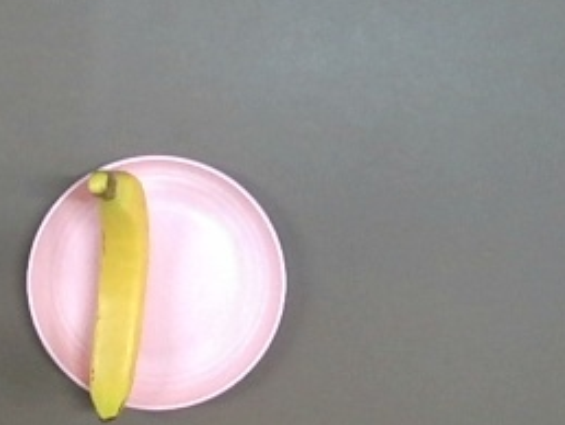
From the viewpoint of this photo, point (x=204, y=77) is 65 cm away.
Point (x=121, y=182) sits 60 cm from the camera.
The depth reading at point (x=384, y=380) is 70 cm.
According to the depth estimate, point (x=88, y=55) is 64 cm from the camera.
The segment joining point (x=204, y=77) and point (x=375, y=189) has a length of 16 cm.
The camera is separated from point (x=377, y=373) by 69 cm.
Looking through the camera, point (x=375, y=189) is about 68 cm away.
